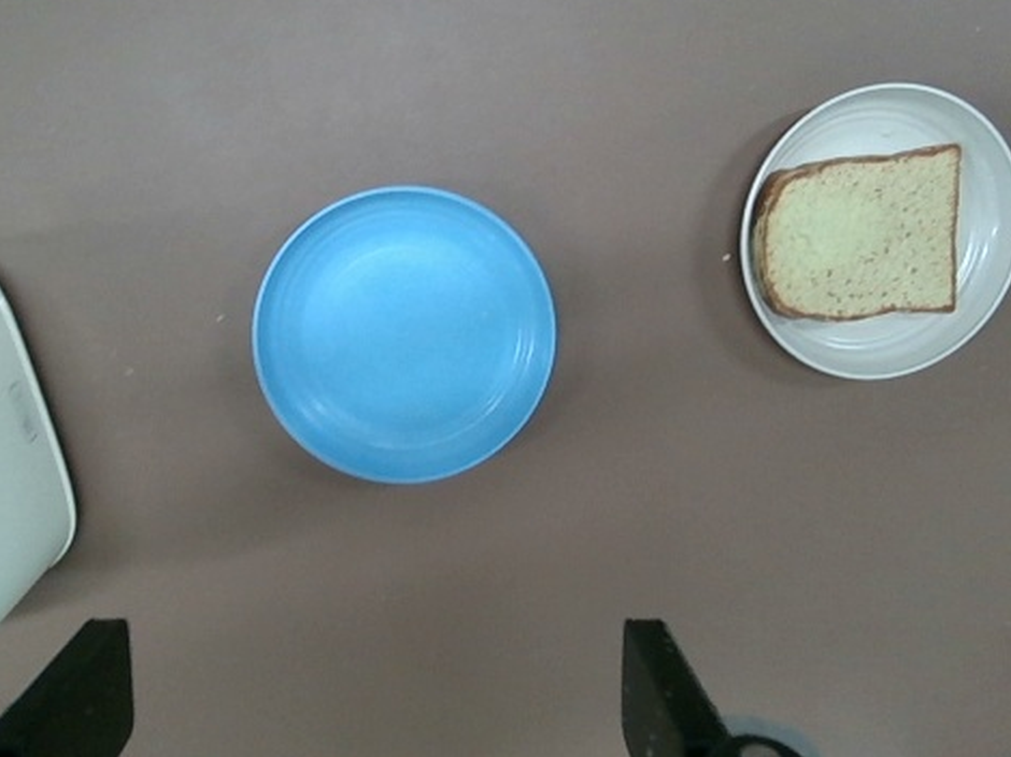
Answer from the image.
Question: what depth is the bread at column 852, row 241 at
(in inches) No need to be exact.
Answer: The bread at column 852, row 241 sits about 22 inches away.

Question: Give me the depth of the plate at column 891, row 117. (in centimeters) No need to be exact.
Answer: Its depth is about 56 centimeters.

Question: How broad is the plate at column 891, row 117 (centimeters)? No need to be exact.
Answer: Close to 20 centimeters.

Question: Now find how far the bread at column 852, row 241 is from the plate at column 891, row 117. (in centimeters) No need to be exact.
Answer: Approximately 9 centimeters.

